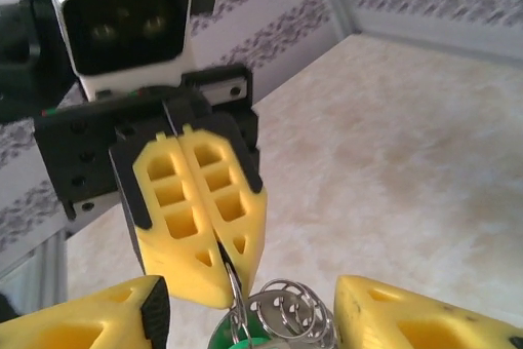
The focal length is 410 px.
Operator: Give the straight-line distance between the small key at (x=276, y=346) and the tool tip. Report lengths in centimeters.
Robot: My estimate: 6.3 cm.
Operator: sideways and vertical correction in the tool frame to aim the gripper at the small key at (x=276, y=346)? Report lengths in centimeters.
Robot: It's 0.9 cm right and 5.5 cm down in the gripper's frame.
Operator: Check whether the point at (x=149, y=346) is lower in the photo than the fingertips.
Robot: Yes.
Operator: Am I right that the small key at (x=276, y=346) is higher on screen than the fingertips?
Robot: No.
